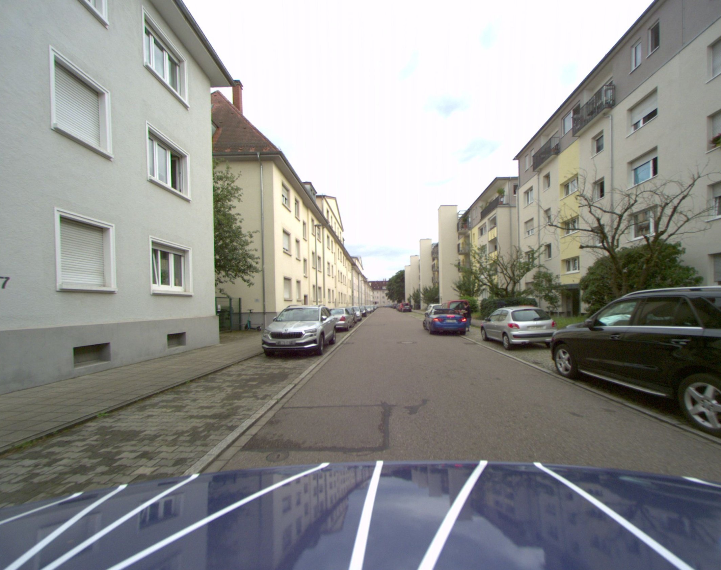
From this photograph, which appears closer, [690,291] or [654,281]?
[690,291]

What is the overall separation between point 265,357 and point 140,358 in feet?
10.0

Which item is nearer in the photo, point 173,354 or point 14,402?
point 14,402

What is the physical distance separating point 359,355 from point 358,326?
12.9 m

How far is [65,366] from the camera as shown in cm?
631

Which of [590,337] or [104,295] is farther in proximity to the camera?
[104,295]

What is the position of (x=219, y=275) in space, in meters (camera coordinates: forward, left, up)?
(15.76, 6.87, 0.43)

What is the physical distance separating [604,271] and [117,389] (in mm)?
17371

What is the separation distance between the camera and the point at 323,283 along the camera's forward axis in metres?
33.0

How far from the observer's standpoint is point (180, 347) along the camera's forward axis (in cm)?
988

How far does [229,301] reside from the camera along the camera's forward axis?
61.2 ft

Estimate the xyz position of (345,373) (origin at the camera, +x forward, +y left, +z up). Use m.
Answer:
(7.54, 0.36, -2.20)

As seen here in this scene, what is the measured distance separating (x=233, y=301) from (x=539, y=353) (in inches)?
632

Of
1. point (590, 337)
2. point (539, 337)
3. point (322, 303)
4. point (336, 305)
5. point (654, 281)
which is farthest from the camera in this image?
point (336, 305)

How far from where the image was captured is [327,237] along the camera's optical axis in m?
35.1

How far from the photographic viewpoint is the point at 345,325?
58.0 ft

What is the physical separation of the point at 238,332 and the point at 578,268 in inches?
876

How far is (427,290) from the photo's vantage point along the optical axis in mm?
61136

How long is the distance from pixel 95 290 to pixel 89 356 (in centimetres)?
146

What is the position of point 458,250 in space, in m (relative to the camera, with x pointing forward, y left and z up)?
(46.07, -14.90, 5.11)

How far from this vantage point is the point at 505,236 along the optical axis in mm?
33688

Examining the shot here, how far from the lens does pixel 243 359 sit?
9.76 metres

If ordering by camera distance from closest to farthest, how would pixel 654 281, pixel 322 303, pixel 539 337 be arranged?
pixel 539 337 → pixel 654 281 → pixel 322 303
